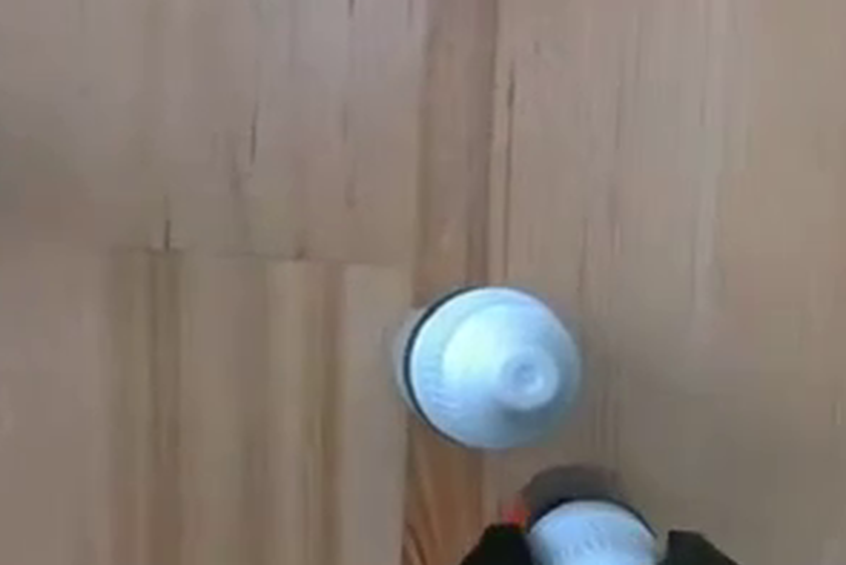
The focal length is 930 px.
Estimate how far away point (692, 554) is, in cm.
9.9
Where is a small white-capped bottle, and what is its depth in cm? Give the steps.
Position in the image: (488, 359)
Endpoints: (487, 288), (487, 448)
Apparent size = 448 - 288 = 160 px
Physical size ≈ 1.7 cm
Distance from the camera = focal length × physical size / apparent size = 930 × 1.7 / 160 = 9.9 cm
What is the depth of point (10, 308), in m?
0.122
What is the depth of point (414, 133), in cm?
13.1
